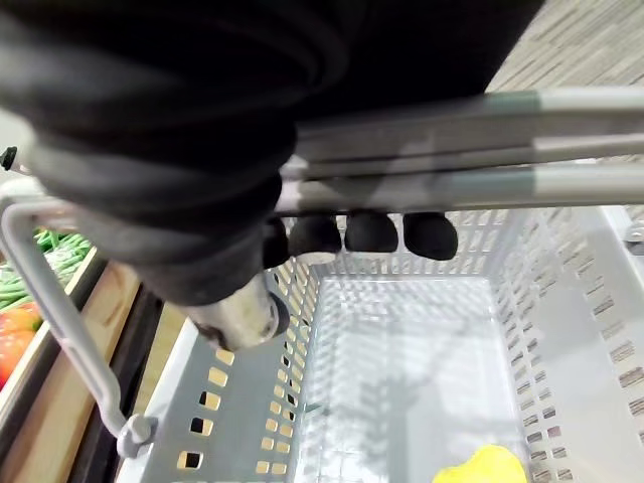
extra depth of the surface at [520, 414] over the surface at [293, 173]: 19.1 centimeters.
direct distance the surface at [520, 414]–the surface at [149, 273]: 34.5 centimeters.
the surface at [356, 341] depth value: 35.4 centimeters.
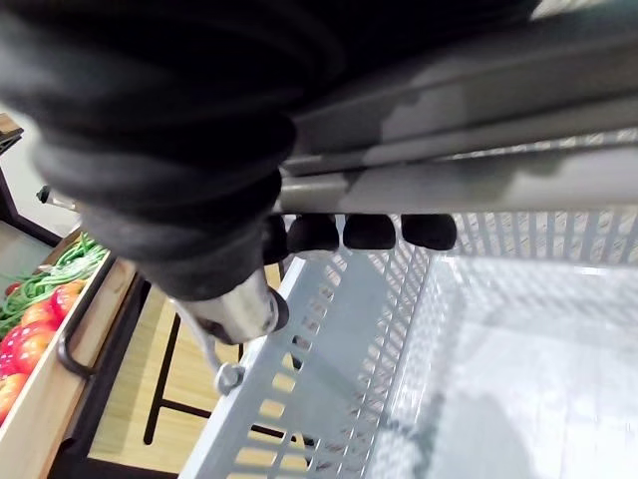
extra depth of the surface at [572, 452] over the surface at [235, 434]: 6.5 centimeters.
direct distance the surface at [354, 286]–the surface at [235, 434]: 13.0 centimeters.
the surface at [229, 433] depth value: 15.1 centimeters.
